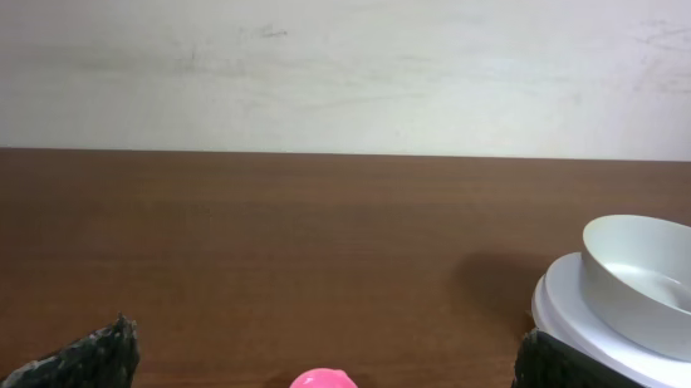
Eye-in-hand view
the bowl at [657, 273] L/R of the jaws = right
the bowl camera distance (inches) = 13
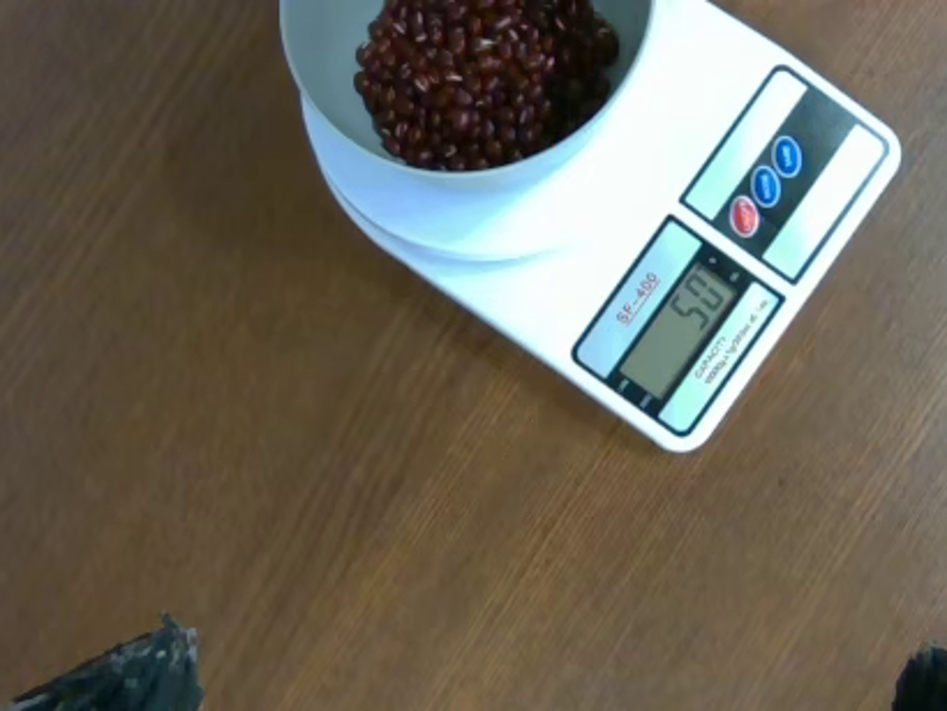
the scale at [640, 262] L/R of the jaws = right
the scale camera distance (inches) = 11
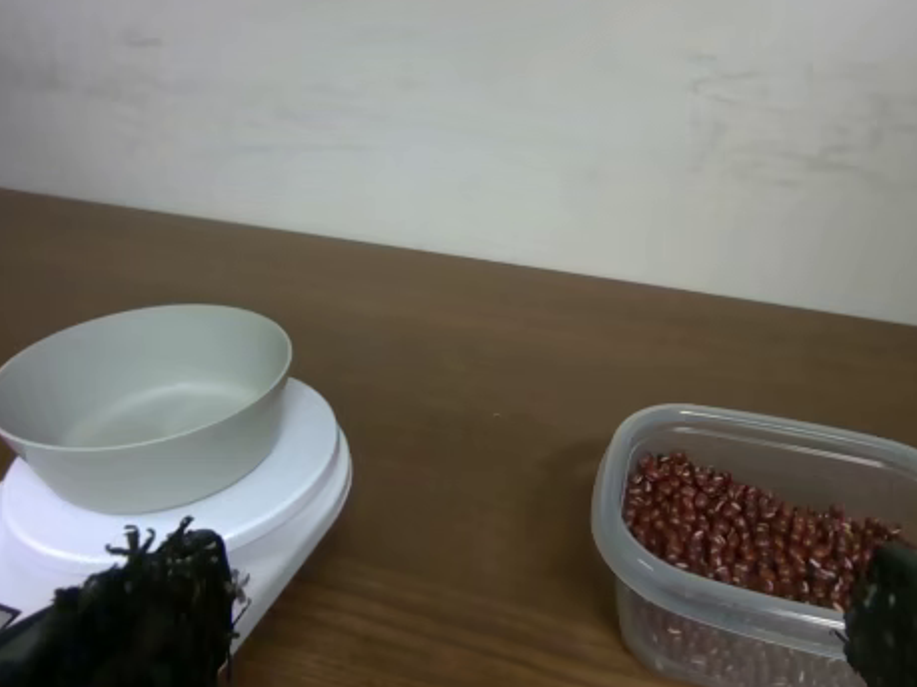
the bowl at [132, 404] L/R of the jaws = left
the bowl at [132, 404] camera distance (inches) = 13
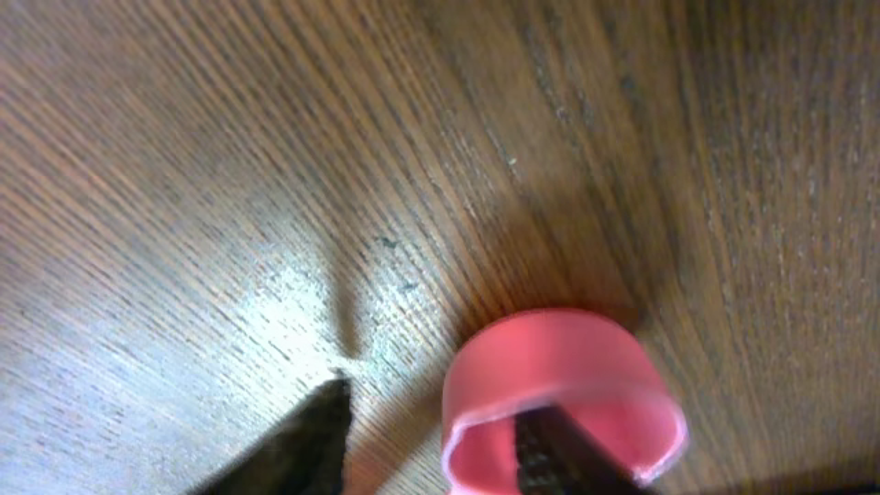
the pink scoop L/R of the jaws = right
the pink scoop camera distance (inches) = 3
